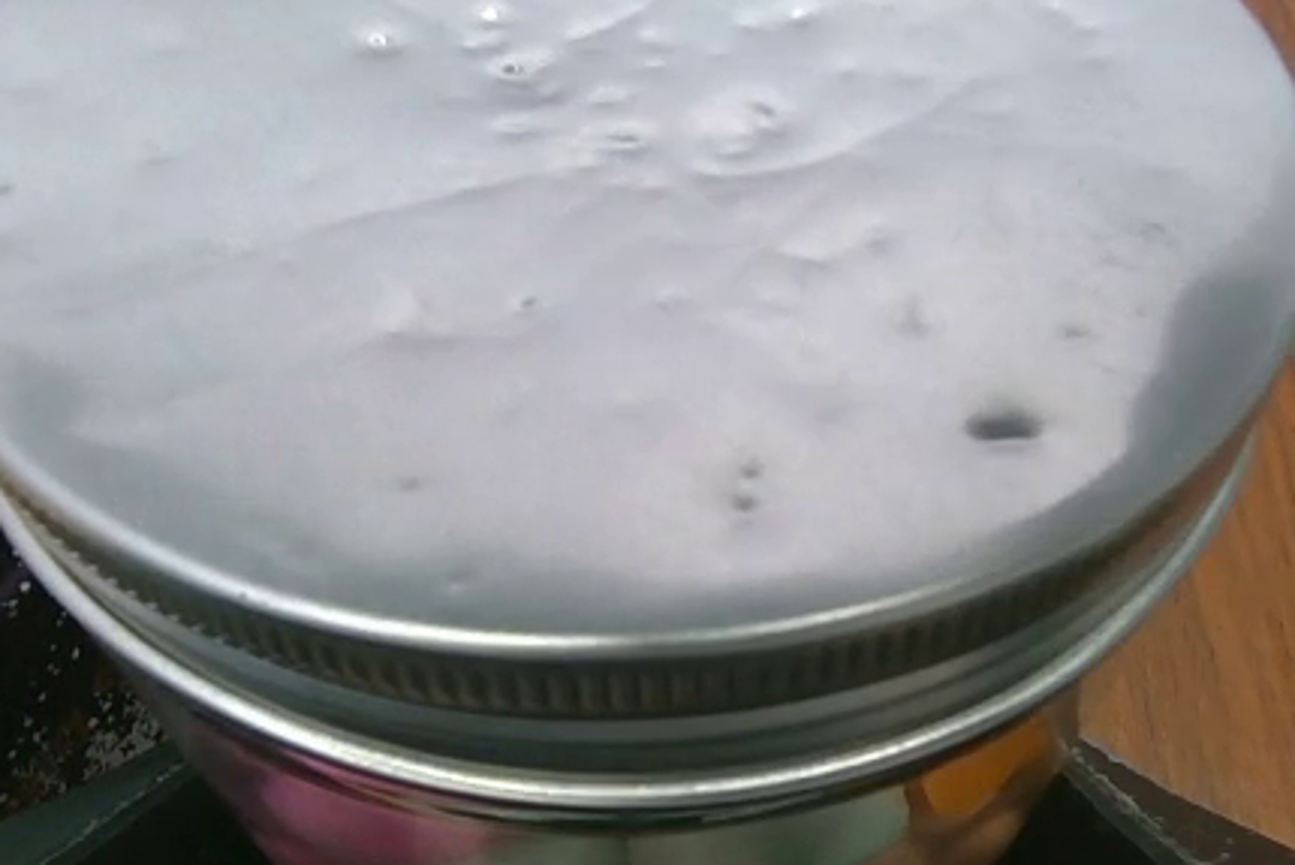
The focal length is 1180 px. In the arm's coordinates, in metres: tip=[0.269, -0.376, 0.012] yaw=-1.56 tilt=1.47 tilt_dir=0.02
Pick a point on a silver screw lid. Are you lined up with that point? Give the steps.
Silver screw lid: at (606, 254)
Where the gripper would land if it went straight down: (647, 727)
Gap right in the image: about 0.004 m
Gap up in the image: about -0.019 m, after correcting for the viewing angle (in raw pixels, the point is above the landing spot)
Image right, in the arm's axes = (cos(yaw), sin(yaw)) = (cos(-1.56), sin(-1.56)) = (0.011, -1.000)
Image up, in the arm's axes = (-sin(yaw), cos(yaw)) = (1.000, 0.011)
Move = gap right * image right + gap up * image up = 0.004 * (0.011, -1.000) + (-0.019) * (1.000, 0.011) = (-0.019, -0.004) m
Target = tip + move = (0.269, -0.376) + (-0.019, -0.004) = (0.250, -0.380) m
Length of the move = sqrt((-0.019)^2 + (-0.004)^2) = 0.019 m
Lined up (within 0.02 m)? 0.019 < 0.02, so yes
